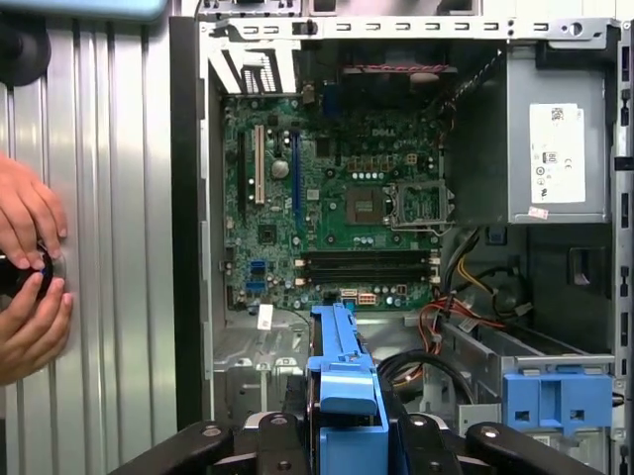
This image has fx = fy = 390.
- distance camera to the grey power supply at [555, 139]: 30.5 centimetres
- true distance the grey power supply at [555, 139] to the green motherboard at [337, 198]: 21.8 centimetres
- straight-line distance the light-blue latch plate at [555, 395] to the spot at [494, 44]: 27.7 centimetres
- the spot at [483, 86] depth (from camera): 34.6 centimetres
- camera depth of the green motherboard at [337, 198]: 44.5 centimetres
